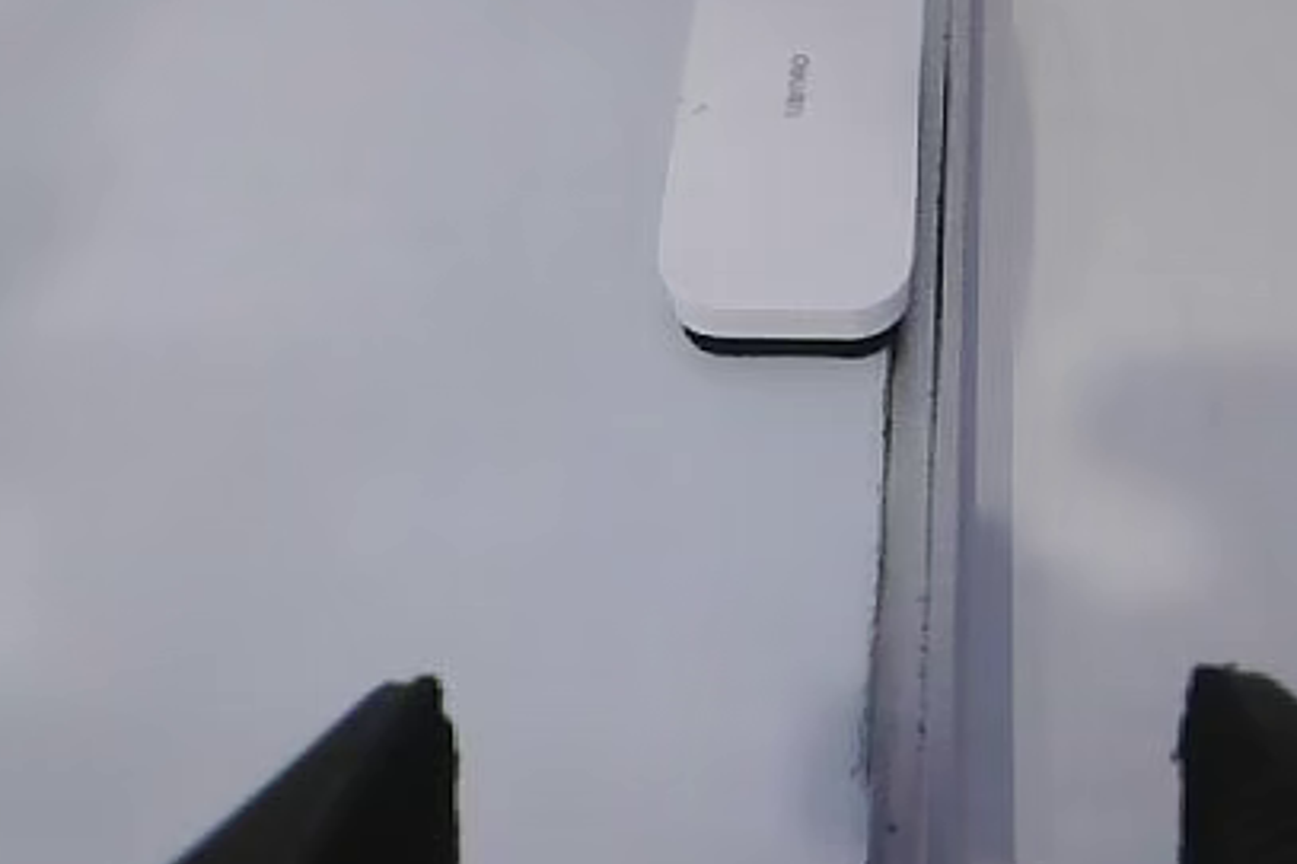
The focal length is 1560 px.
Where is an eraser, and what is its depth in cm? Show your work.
Position in the image: (801, 141)
Edge pixels: (670, 143), (919, 152)
Size in pixels = sqrt((919 - 670)**2 + (152 - 143)**2) = 249 px
Real size ~ 6.2 cm
Distance from the camera = focal length * real size / size in pixels = 1560 * 6.2 / 249 = 38.8 cm
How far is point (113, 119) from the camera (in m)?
0.442
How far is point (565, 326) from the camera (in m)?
0.392
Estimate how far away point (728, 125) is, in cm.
39.3
